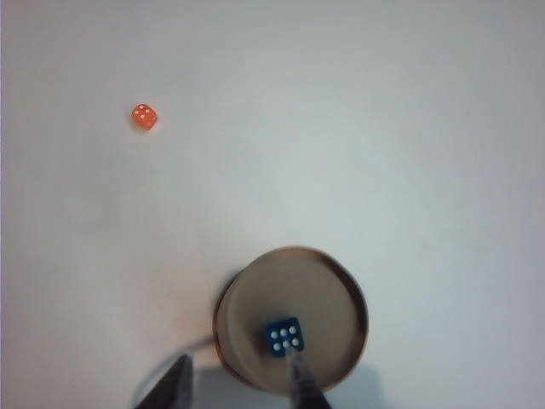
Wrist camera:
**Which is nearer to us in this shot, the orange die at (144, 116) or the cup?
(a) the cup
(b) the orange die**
(a)

